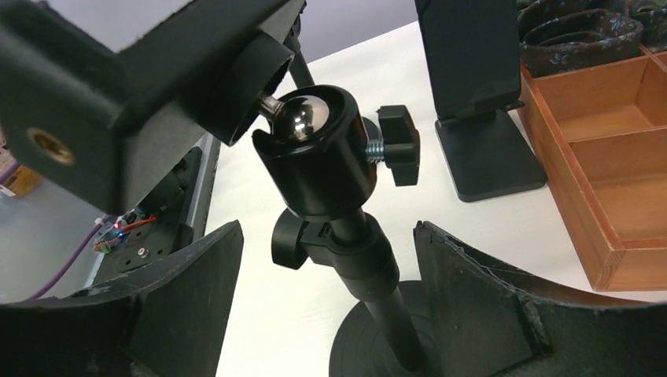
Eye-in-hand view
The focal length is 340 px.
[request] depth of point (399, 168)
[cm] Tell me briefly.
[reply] From the lens, point (399, 168) is about 8.3 cm away.
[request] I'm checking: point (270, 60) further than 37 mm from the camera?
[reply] yes
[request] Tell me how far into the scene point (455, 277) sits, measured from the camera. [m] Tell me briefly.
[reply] From the lens, point (455, 277) is about 0.101 m away.
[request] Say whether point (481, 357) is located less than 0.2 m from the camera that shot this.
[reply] yes
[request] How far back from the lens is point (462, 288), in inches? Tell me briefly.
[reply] The distance from the camera to point (462, 288) is 3.7 in.
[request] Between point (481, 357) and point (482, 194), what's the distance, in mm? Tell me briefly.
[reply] distance from point (481, 357) to point (482, 194) is roughly 221 mm
